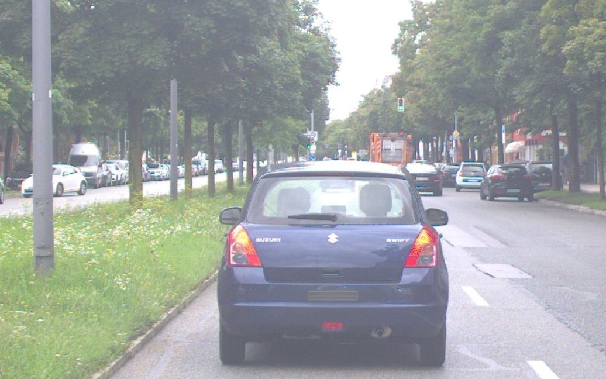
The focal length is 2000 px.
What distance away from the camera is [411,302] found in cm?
1369

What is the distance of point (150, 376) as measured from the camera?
1386cm

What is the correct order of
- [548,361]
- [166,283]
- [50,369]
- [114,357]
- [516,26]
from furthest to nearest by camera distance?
[516,26] → [166,283] → [548,361] → [114,357] → [50,369]

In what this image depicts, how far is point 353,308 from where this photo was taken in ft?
44.9

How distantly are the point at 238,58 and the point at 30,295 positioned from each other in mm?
26634

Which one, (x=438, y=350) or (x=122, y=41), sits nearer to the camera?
(x=438, y=350)

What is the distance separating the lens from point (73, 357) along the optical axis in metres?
12.4

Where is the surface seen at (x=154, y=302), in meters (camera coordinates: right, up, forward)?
(-1.24, -0.94, 16.79)

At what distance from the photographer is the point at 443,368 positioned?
14.1 meters

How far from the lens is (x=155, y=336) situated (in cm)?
1593

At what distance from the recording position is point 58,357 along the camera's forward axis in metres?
12.4

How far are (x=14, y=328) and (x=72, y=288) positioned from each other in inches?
112

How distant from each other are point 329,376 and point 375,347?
0.55 m

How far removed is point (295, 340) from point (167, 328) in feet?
10.3

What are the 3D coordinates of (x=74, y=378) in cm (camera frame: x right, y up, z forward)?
(-136, -112, 1199)

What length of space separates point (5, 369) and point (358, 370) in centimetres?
355

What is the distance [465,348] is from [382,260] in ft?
8.79

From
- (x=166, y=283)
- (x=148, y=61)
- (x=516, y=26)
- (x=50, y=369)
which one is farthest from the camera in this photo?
(x=516, y=26)

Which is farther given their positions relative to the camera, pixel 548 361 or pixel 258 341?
pixel 548 361

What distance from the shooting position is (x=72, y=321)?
14.5 m

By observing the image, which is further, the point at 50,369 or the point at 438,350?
the point at 438,350

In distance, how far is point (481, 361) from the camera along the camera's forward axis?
15276 mm

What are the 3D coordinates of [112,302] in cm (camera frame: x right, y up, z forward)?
(-156, -91, 1645)
